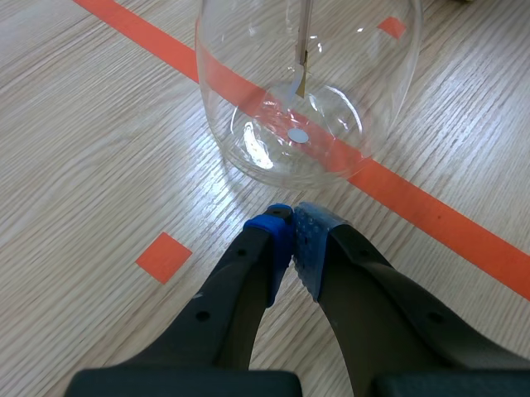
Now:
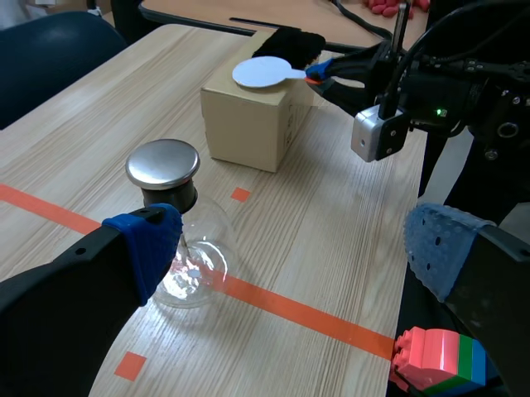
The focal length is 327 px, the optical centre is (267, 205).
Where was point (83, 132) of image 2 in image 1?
out of view
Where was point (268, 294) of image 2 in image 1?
[431, 202]
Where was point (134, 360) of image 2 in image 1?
[171, 248]
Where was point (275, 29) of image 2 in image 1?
out of view
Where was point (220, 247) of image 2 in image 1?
[356, 103]
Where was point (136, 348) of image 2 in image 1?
[178, 232]
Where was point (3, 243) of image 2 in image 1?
[26, 33]
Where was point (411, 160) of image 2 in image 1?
out of view
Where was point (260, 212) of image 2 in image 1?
[433, 60]
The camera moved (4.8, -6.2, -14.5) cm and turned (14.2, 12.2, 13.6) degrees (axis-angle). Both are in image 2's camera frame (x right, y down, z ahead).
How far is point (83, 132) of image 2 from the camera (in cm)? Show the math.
Match in image 1: out of view, so can't triangulate
Estimated depth ≈ 47.8 cm
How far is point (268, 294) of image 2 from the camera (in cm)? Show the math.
Match in image 1: (431, 202)
Lens distortion: small
Corrected for the turn = (431, 202) rotated by (-14.2, -12.2, -13.6) degrees = (358, 252)
Shift in x = 358 - 268 = 90 px
Pixels from centre = 358 - 267 = 91 px
Depth = (focal length × move right - pixels from centre × move ahead) / shift = (327 × 4.8 - 91 × (-14.5)) / 90 = (1569.6 - (-1319.5)) / 90 = 2889.1 / 90 = 32.1 cm
